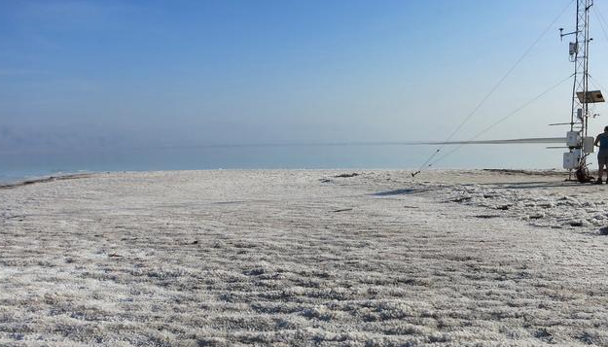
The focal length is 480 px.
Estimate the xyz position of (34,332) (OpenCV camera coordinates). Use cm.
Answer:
(-186, 111, 345)

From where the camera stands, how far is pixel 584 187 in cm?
1232

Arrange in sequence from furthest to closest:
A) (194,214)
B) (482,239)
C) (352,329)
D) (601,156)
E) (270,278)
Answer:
(601,156)
(194,214)
(482,239)
(270,278)
(352,329)

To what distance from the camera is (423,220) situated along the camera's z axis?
7.73 meters

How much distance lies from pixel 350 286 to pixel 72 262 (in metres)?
3.30

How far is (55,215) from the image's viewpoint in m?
9.73

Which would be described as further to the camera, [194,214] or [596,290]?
[194,214]

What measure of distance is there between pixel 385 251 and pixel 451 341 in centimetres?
261

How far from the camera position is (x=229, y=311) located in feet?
12.3

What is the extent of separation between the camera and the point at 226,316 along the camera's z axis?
3.63 metres

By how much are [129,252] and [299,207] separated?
4.37 metres

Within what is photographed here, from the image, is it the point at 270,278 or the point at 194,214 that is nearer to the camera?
the point at 270,278

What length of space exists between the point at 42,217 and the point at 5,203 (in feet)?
11.3

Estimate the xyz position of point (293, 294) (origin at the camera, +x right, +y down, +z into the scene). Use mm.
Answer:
(-87, 1029, 4096)

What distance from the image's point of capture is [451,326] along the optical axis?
319 centimetres

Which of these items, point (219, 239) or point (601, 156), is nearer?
point (219, 239)

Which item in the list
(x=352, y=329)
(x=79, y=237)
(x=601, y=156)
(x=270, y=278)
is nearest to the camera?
(x=352, y=329)

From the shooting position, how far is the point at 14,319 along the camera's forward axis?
374cm

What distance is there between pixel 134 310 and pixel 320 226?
3.90 m

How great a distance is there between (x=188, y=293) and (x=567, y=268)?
3541 millimetres

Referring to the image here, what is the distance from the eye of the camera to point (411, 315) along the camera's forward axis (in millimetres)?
3423

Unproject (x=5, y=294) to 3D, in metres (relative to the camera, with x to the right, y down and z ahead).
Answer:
(-2.61, 1.06, 4.39)

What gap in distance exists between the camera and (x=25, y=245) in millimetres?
6631
